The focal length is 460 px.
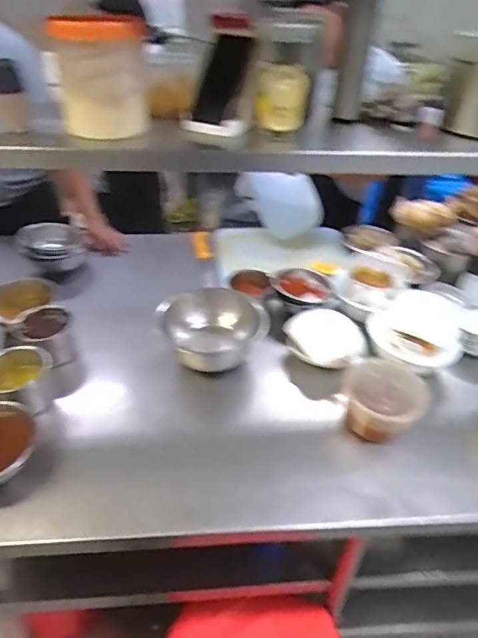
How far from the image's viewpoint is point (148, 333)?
42.49 inches

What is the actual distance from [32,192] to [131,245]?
1.479 feet

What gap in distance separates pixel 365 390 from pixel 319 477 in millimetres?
195

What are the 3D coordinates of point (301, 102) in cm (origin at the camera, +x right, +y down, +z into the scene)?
(10.7, -37.2, 79.3)

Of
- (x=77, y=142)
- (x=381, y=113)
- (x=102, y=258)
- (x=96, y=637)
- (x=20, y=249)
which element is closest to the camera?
(x=77, y=142)

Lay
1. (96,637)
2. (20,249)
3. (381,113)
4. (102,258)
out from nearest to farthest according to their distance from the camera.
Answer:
(381,113), (96,637), (20,249), (102,258)

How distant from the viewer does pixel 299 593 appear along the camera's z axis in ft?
3.120

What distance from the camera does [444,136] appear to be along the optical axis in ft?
2.920

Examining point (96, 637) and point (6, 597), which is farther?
point (96, 637)

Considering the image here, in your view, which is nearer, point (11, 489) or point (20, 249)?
point (11, 489)

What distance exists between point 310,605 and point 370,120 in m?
1.007

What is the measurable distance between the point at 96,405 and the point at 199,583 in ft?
1.486

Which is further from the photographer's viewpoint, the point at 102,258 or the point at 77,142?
the point at 102,258

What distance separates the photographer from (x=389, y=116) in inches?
34.52

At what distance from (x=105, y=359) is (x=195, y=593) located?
544mm

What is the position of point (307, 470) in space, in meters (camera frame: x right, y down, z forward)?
(0.133, 0.293, 0.894)

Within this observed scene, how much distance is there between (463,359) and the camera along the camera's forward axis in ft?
3.291

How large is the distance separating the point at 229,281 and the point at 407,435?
0.553m

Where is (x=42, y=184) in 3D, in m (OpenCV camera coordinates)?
(-0.681, -0.466, 1.597)

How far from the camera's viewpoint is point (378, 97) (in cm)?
89.2

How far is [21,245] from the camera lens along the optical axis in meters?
1.280

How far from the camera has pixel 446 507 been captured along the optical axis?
0.837 m

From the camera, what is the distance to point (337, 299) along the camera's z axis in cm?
115.7
